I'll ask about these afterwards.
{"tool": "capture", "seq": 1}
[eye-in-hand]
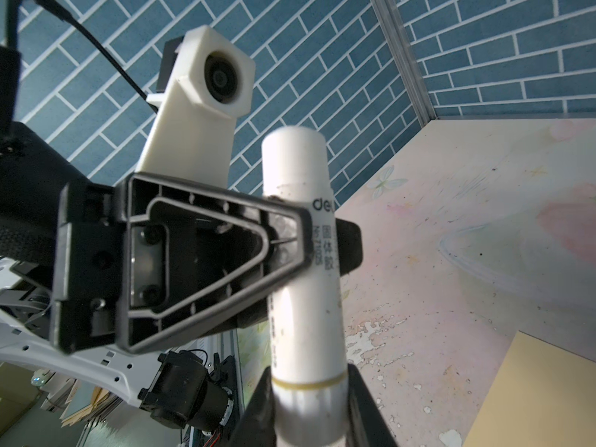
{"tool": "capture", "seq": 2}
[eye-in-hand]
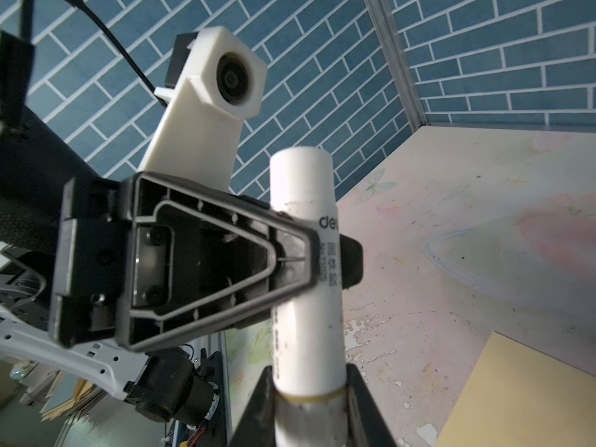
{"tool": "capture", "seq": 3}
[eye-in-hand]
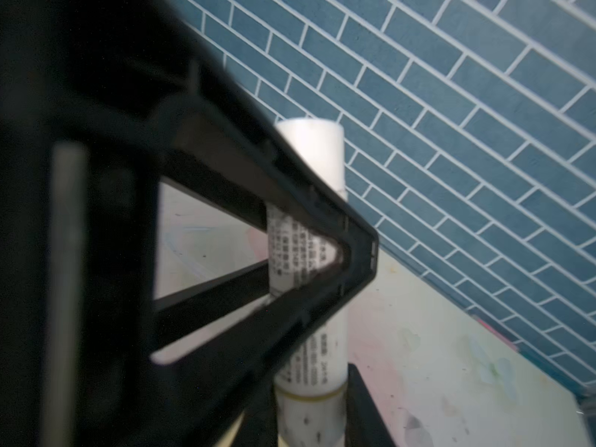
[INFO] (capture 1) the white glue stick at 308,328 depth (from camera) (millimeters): 72
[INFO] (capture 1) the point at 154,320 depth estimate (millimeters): 94
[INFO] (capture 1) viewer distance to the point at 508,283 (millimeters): 299
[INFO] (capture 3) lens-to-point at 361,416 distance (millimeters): 66
